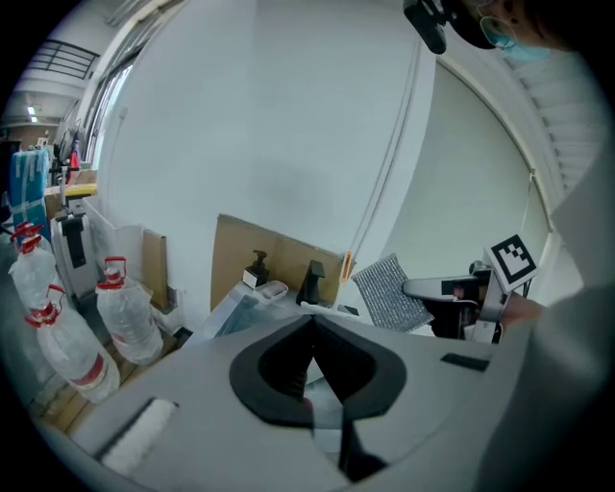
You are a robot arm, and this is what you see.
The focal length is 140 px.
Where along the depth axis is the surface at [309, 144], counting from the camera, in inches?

19.4

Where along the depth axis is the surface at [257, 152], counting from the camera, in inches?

19.8

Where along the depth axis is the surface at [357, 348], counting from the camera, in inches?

2.4

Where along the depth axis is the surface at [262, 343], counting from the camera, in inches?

2.6

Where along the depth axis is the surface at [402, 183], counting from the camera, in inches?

19.4

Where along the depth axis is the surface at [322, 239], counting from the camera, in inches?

22.9

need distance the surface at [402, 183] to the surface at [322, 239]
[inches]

15.6

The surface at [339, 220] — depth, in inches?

22.1

